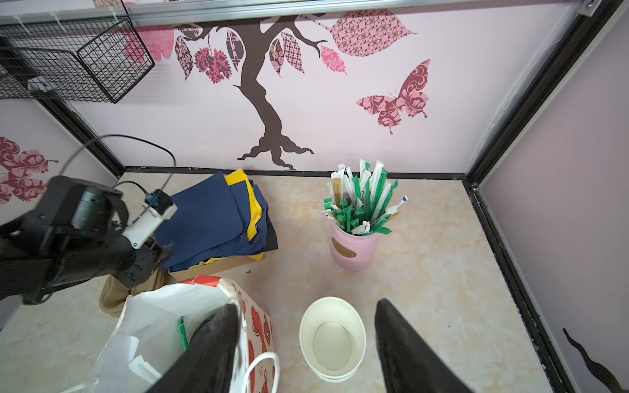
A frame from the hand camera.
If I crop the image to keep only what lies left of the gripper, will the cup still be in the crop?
no
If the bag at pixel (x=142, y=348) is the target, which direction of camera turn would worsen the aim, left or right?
right
